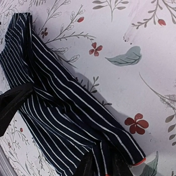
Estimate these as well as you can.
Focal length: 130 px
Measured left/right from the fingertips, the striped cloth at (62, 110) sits 3.7 cm left.
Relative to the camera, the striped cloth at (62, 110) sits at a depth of 11.6 cm.
